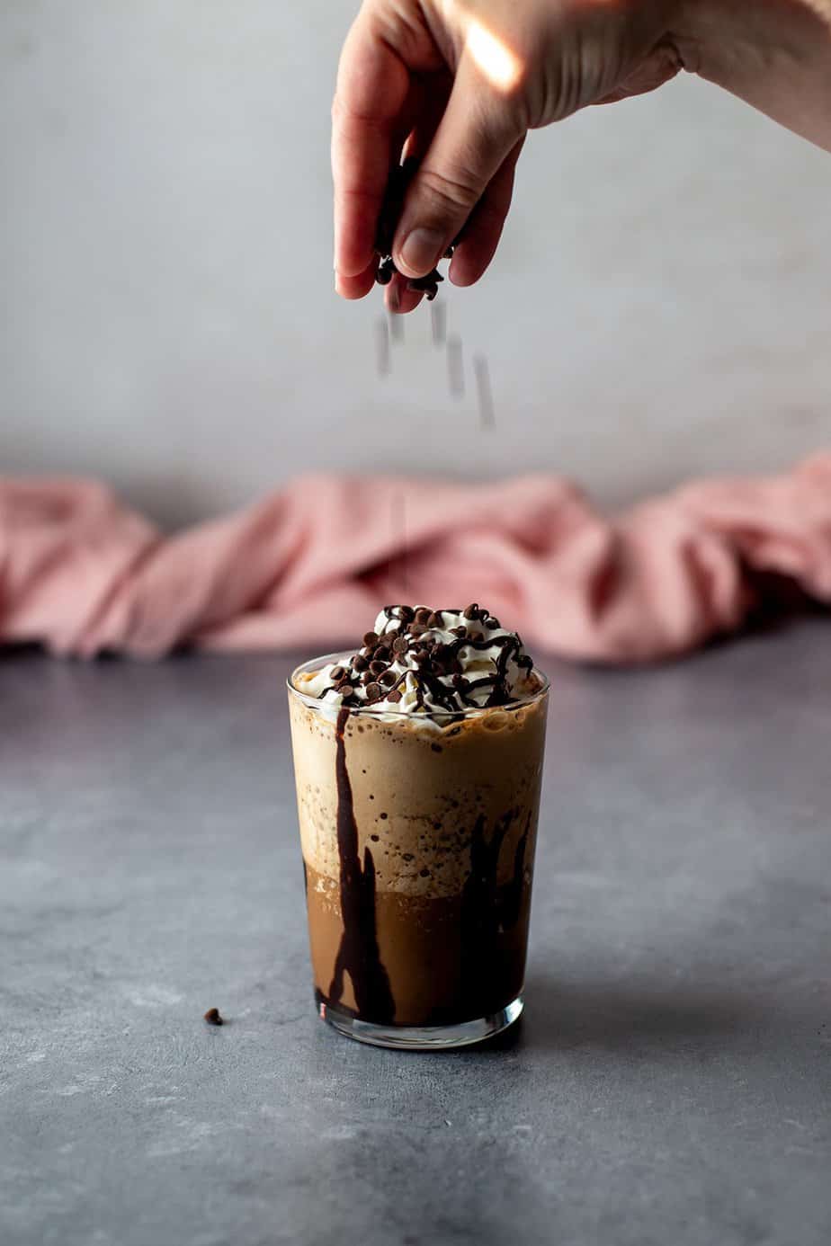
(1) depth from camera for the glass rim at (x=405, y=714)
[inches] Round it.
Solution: About 26in.
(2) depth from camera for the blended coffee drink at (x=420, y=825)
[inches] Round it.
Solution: About 26in.
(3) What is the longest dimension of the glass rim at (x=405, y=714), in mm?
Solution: About 78mm.
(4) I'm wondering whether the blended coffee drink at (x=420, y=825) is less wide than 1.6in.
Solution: No.
